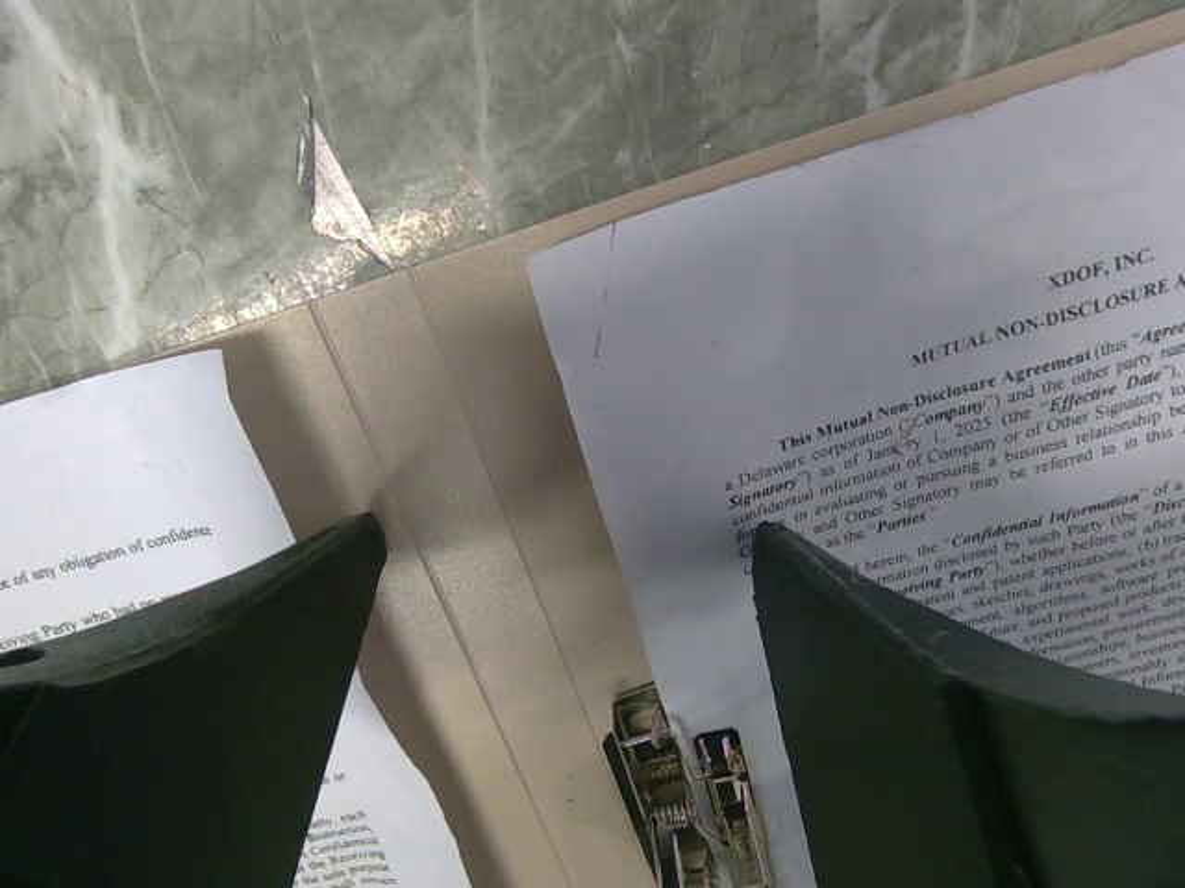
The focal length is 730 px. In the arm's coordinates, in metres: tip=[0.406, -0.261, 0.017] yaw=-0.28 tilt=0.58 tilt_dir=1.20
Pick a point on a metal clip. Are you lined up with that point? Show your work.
Metal clip: pixel (686, 796)
Where the gripper would land: (561, 526)
Error right in the image ≈ 0.030 m
Error up in the image ≈ -0.071 m
Image right, in the arm's axes = (cos(yaw), sin(yaw)) = (cos(-0.28), sin(-0.28)) = (0.961, -0.276)
Image up, in the arm's axes = (-sin(yaw), cos(yaw)) = (0.276, 0.961)
Move = error right * image right + error up * image up = 0.030 * (0.961, -0.276) + (-0.071) * (0.276, 0.961) = (0.009, -0.077) m
Target = tip + move = (0.406, -0.261) + (0.009, -0.077) = (0.415, -0.338) m
Distance to move = sqrt(0.009^2 + (-0.077)^2) = 0.078 m
Lined up (within 0.02 m)? 0.078 >= 0.02, so no
